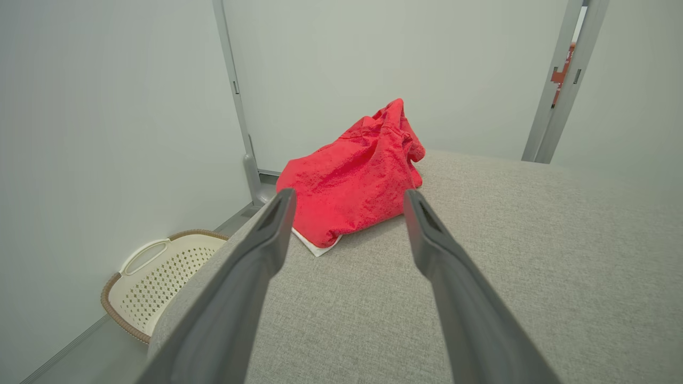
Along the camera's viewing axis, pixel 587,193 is 354 mm out.
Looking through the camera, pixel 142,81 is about 511 mm away.
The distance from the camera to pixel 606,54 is 576 mm.
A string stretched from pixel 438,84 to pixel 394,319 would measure 689 mm.
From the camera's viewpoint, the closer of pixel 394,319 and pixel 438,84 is pixel 394,319.
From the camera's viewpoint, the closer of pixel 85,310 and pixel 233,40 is pixel 85,310.
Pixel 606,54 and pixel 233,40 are 1046 mm apart.
